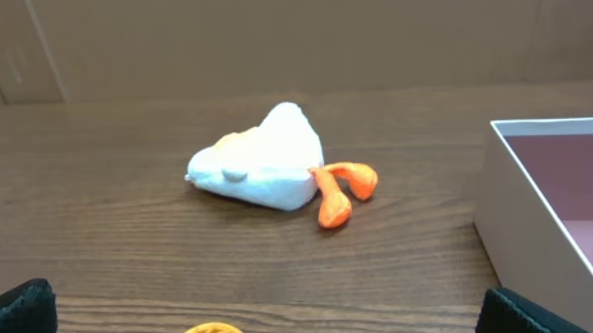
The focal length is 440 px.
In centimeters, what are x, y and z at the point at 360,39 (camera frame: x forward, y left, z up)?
(57.1, -8.4, 16.7)

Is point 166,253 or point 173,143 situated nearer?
point 166,253

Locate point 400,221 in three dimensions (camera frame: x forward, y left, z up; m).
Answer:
(0.370, -0.086, -0.045)

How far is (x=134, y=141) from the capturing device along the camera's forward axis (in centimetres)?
52.4

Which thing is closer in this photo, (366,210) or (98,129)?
(366,210)

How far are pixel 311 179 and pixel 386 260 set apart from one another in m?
0.088

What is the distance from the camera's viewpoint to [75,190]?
44.0 cm

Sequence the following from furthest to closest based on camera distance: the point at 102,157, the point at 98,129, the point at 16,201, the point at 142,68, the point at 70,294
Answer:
the point at 142,68 → the point at 98,129 → the point at 102,157 → the point at 16,201 → the point at 70,294

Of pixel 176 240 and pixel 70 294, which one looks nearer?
pixel 70 294

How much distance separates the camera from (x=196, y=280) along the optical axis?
0.327 meters

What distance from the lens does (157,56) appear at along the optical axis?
601mm

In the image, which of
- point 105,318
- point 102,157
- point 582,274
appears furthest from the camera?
point 102,157

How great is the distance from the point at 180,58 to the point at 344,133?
265mm

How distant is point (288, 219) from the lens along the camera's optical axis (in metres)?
0.380

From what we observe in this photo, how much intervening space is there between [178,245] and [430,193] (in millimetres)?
225

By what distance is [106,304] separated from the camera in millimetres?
312

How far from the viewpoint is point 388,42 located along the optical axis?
0.571 meters

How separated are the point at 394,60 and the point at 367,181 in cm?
26.2

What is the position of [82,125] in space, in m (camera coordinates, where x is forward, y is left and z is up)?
(0.577, 0.294, 0.057)

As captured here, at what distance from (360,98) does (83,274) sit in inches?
15.49

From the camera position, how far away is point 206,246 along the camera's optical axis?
1.171 ft

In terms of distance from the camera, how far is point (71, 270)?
0.342 m

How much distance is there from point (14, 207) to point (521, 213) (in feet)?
1.463
